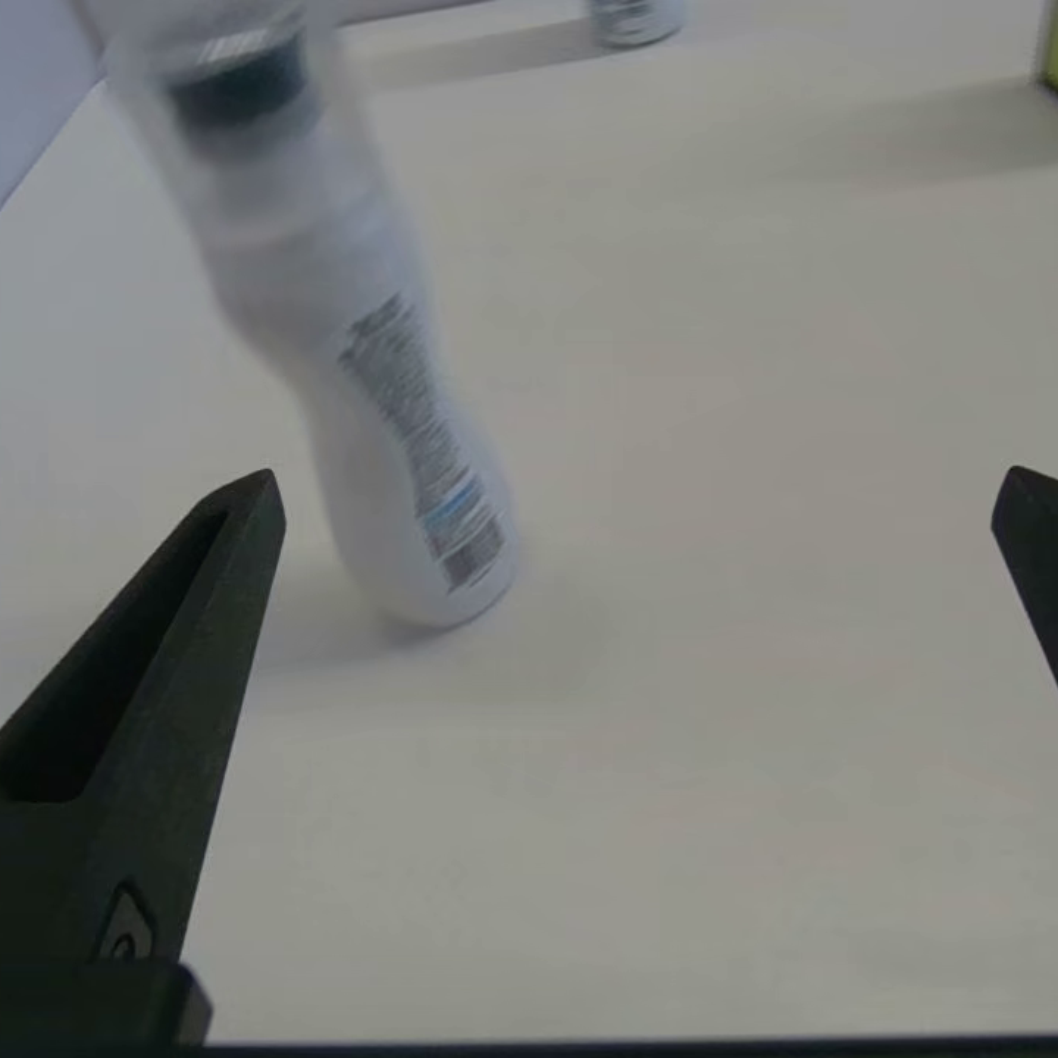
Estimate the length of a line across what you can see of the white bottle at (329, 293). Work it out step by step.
Real size ≈ 4.0 cm
Opposite edges: (235, 326), (422, 261)
Size in pixels = √((422 − 235)² + (326 − 261)²) = 198 px
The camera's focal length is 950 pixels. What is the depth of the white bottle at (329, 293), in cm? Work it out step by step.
Distance from the camera = focal length × real size / size in pixels = 950 × 4.0 / 198 = 19.2 cm
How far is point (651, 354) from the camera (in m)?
0.321
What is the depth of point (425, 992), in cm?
20.0
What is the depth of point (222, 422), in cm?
33.8
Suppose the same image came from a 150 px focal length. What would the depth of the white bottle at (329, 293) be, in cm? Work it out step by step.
Distance from the camera = focal length × real size / size in pixels = 150 × 4.0 / 198 = 3.0 cm
